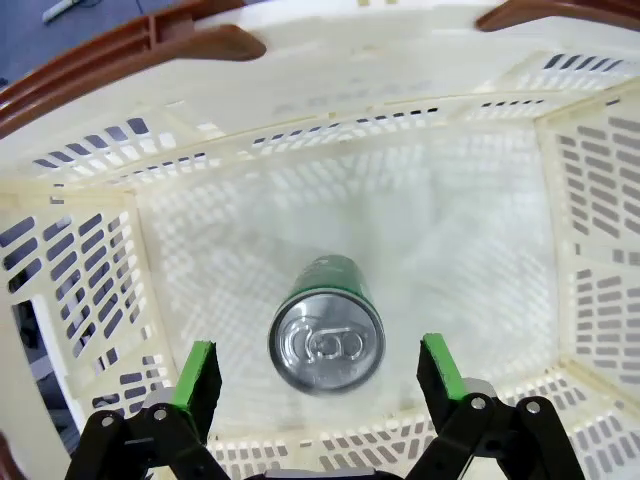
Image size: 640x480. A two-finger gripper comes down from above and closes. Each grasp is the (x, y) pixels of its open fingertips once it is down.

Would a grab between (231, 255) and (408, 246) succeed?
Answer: No

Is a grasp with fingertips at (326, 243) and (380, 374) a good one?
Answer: Yes

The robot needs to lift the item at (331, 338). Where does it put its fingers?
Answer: [[256, 322], [396, 323]]

